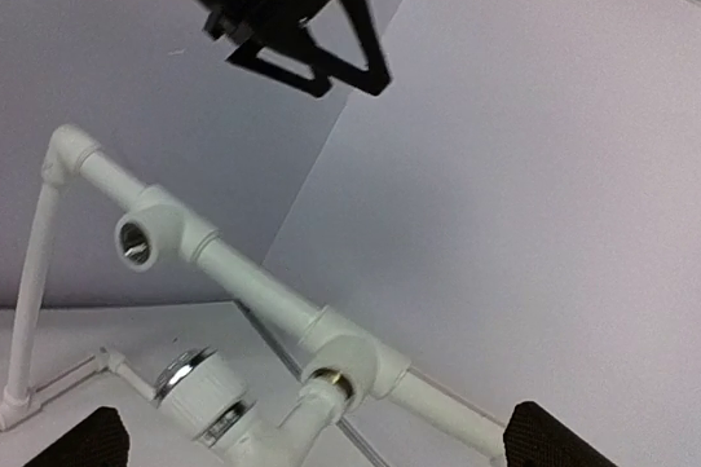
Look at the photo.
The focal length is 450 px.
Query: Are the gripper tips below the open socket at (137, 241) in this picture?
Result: Yes.
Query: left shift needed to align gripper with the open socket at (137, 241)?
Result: Yes.
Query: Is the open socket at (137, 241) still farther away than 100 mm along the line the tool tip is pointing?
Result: Yes.
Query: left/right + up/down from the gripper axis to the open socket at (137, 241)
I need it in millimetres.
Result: Left: 117 mm; down: 50 mm.
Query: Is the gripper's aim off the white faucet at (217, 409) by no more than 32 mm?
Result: No.
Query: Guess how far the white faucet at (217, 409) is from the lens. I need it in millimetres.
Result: 165 mm.
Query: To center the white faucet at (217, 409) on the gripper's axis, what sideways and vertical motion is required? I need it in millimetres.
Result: Left: 43 mm; down: 58 mm.
